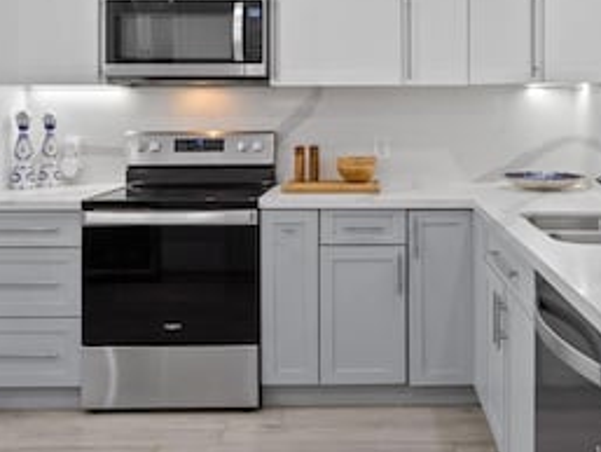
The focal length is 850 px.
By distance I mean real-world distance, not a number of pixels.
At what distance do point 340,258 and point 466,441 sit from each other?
35.1 inches

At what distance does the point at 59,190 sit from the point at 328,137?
127cm

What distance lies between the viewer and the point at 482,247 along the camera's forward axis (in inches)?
130

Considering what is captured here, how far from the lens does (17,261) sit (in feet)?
12.3

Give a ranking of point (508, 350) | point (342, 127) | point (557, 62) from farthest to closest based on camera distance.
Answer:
point (342, 127), point (557, 62), point (508, 350)

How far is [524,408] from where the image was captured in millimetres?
2431

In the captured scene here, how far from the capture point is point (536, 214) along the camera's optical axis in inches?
117

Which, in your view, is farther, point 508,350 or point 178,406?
point 178,406

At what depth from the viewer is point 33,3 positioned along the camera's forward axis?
3.90 metres

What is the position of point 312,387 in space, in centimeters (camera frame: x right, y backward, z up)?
(6, -377, -68)

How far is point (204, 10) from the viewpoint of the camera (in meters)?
3.76

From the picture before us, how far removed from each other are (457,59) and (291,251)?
1153 mm

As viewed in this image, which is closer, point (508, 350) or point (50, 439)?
point (508, 350)

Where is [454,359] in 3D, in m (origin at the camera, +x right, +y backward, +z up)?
(0.66, -3.67, -0.56)

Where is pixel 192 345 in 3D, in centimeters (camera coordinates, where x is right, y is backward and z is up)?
(-44, -371, -49)

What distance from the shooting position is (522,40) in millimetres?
3601

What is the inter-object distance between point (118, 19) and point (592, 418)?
2.84 metres

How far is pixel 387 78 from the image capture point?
3.85m

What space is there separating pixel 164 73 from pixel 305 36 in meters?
0.65

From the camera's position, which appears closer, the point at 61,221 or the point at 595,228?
the point at 595,228

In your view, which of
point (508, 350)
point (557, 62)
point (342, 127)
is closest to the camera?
point (508, 350)

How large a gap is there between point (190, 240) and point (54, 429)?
91 centimetres

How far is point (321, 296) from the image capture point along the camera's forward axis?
3.68m
